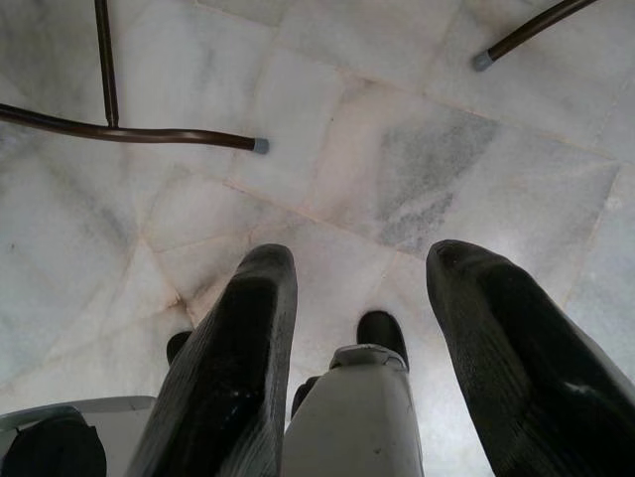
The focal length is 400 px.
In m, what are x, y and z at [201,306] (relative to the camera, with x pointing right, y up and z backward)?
(-0.201, -0.121, -0.694)

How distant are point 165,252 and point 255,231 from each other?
6.75 inches

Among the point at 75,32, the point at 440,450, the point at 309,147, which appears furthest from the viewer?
the point at 75,32

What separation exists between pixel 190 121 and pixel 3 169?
1.378 feet

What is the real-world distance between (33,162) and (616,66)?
1059 mm

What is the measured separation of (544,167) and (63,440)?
0.677m

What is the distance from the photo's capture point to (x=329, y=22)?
2.356ft

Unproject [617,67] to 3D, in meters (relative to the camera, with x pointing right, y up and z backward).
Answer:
(0.465, 0.263, -0.626)

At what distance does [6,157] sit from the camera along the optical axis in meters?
0.822

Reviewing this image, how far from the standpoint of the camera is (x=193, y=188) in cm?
72.2

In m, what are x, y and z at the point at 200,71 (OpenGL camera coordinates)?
(-0.220, 0.308, -0.751)

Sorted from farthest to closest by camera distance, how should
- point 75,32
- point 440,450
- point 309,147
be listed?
1. point 75,32
2. point 309,147
3. point 440,450

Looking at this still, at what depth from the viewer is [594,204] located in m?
0.608

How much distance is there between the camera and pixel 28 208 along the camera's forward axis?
2.585 ft

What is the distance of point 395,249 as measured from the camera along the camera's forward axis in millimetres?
647

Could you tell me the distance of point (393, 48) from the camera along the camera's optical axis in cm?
69.0

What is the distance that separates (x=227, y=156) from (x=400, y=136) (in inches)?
11.91

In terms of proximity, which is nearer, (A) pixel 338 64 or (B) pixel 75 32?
(A) pixel 338 64

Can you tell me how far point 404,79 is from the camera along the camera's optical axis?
680 millimetres

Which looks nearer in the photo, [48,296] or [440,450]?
[440,450]

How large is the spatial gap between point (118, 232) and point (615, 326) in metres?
0.827

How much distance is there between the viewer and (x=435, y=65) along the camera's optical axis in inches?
26.50

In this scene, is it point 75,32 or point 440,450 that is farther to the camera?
point 75,32
